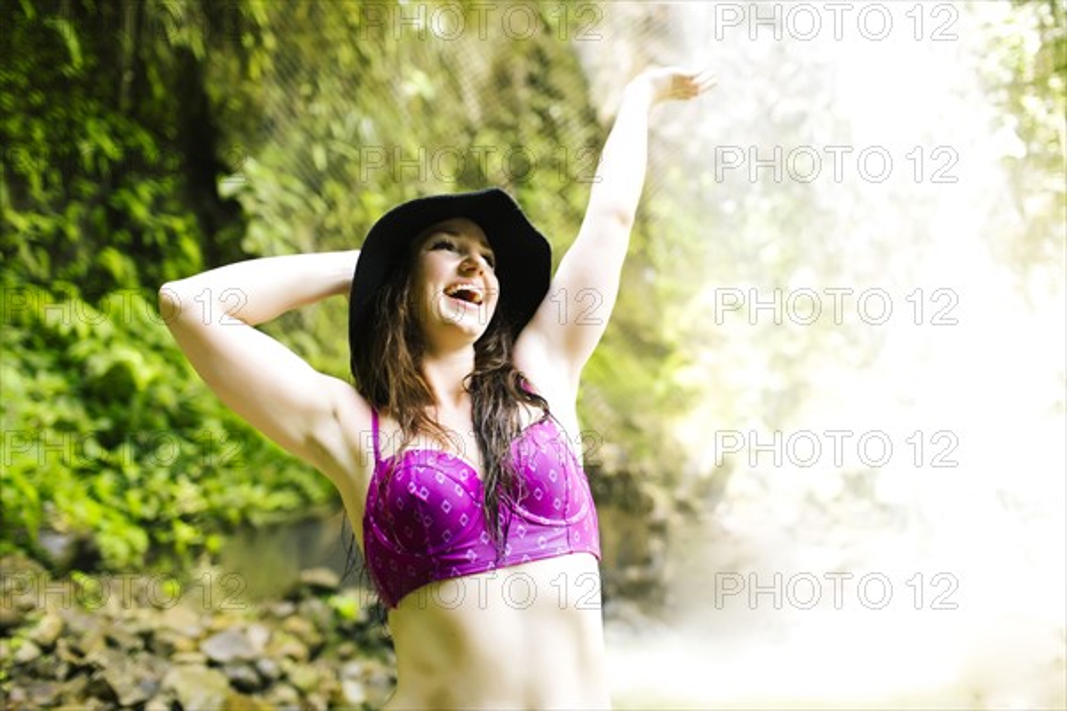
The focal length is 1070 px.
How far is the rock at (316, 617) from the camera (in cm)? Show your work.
Endpoints: (304, 600), (331, 634)
Physical size ~ 13.3 cm
Apparent size = sqrt((331 - 304)**2 + (634 - 600)**2) = 43 px
Distance from the camera = focal length * physical size / apparent size = 1070 * 13.3 / 43 = 331.0 cm
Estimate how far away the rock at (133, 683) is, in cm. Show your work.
Endpoints: (103, 679), (160, 679)
Physical size ~ 13.6 cm
Apparent size = 160 - 103 = 57 px
Distance from the camera = focal length * physical size / apparent size = 1070 * 13.6 / 57 = 255.3 cm
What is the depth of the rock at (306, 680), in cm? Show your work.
Endpoints: (287, 678), (321, 678)
Physical size ~ 9.3 cm
Apparent size = 321 - 287 = 34 px
Distance from the camera = focal length * physical size / apparent size = 1070 * 9.3 / 34 = 292.7 cm
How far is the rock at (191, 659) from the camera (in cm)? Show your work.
Endpoints: (172, 658), (206, 658)
Physical size ~ 8.8 cm
Apparent size = 206 - 172 = 34 px
Distance from the camera = focal length * physical size / apparent size = 1070 * 8.8 / 34 = 276.9 cm
